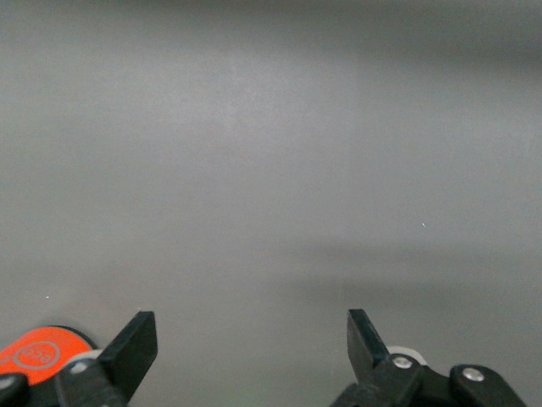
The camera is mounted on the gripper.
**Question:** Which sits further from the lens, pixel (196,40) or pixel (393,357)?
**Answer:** Pixel (196,40).

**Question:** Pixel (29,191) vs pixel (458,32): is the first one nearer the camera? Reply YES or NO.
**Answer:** NO.

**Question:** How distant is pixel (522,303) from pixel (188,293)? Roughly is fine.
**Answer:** Approx. 24 inches.

